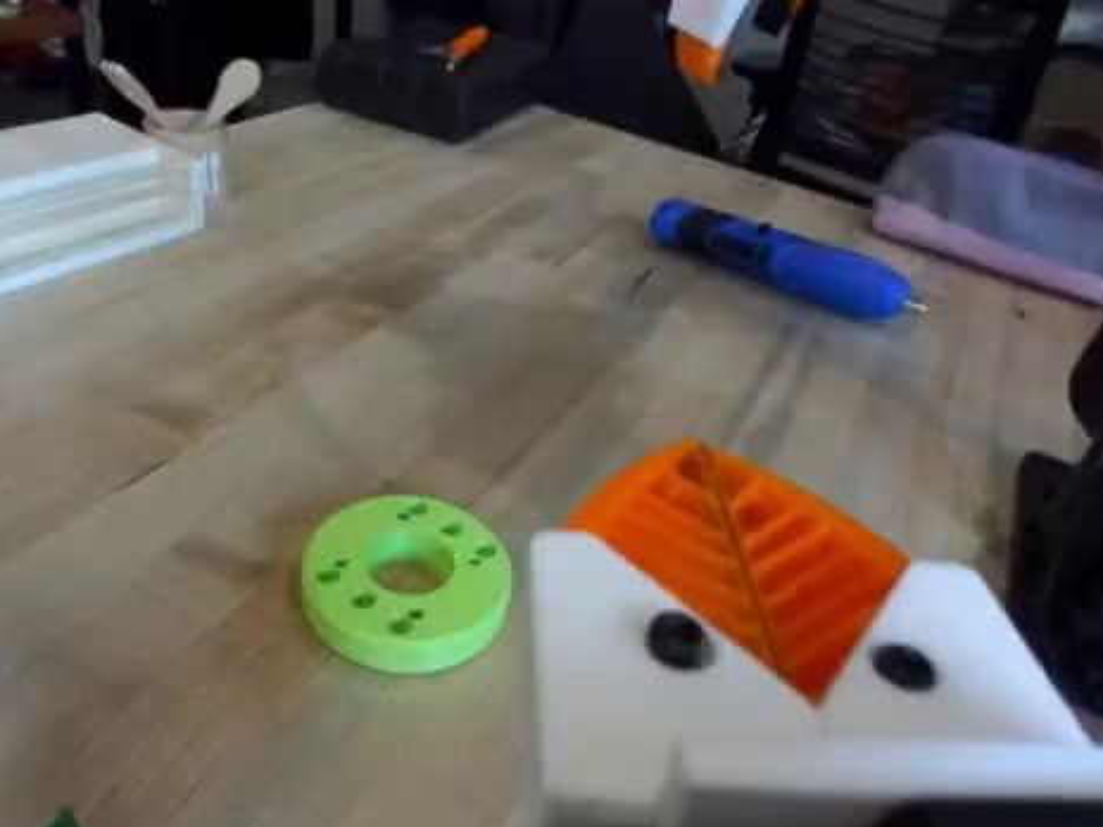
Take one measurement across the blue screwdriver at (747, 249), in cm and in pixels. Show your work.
Physical size ≈ 23.5 cm
Opposite edges: (651, 217), (924, 308)
Apparent size = √((924 - 651)² + (308 - 217)²) = 288 px
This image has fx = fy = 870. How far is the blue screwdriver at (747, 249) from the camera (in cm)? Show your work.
Distance from the camera = focal length × physical size / apparent size = 870 × 23.5 / 288 = 71.0 cm
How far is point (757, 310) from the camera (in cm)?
66.8
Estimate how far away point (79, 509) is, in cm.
39.6
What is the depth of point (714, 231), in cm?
70.5
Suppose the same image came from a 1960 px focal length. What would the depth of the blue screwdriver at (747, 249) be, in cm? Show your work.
Distance from the camera = focal length × physical size / apparent size = 1960 × 23.5 / 288 = 159.9 cm
